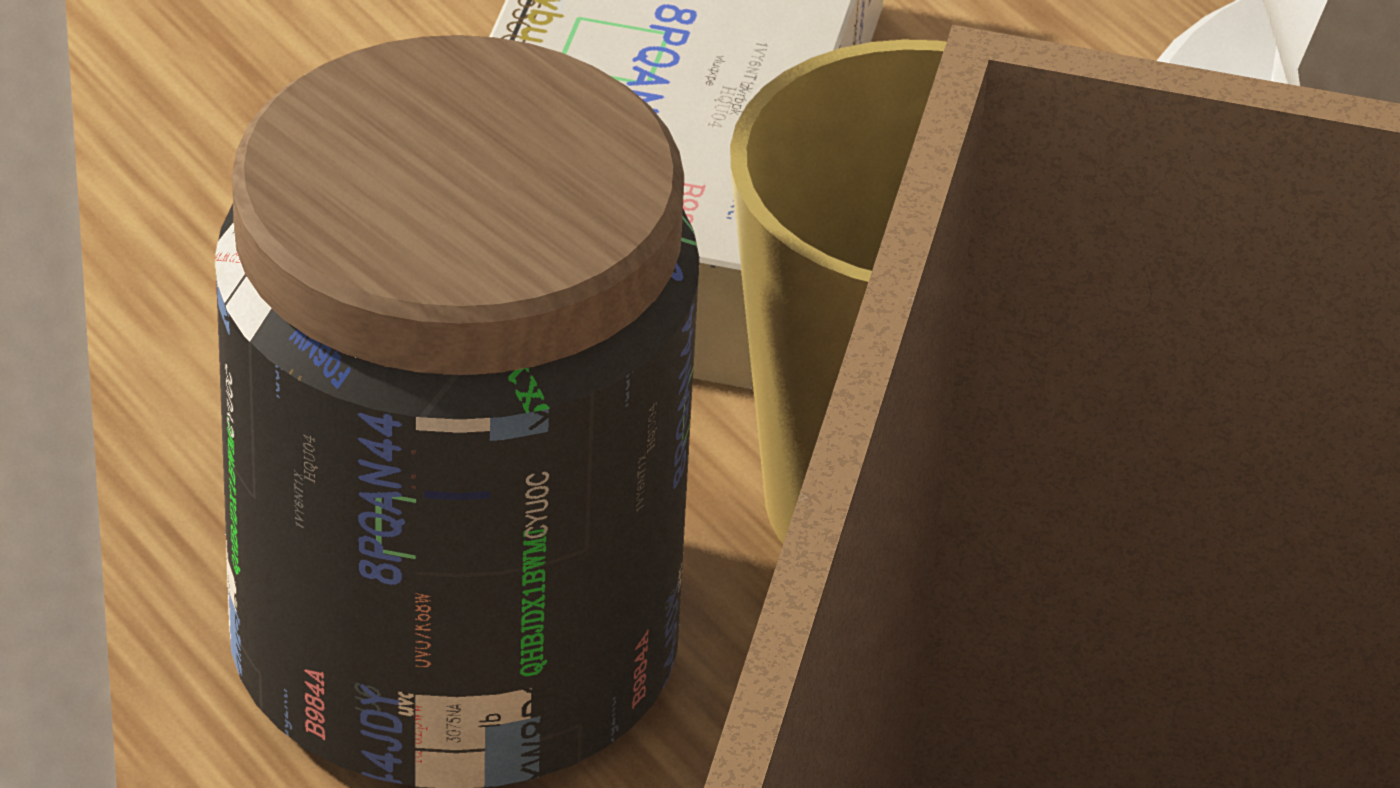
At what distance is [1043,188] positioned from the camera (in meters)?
0.71

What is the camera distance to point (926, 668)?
2.576 feet

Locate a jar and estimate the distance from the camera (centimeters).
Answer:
(456, 409), 74.3 centimeters

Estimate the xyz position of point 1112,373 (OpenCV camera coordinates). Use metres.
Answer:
(0.067, -0.003, 0.732)

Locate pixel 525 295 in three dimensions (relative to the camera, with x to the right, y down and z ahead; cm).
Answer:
(-2.8, -1.6, 73.6)

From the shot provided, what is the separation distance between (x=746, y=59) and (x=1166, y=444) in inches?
8.17

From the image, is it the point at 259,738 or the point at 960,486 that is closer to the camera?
the point at 960,486

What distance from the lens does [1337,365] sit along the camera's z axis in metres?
0.72

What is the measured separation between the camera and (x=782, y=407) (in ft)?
2.72

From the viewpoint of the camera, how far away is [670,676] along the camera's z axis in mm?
833

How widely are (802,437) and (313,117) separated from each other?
0.12m

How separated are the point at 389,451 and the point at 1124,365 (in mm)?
122

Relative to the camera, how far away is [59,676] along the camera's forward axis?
45.0 cm

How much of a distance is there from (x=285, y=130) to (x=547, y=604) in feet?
0.30

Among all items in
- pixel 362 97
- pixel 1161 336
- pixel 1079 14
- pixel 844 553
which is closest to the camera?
pixel 844 553

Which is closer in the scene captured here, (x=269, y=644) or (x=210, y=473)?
(x=269, y=644)

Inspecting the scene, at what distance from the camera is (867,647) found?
2.237 feet

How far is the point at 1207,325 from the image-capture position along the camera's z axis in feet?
2.36
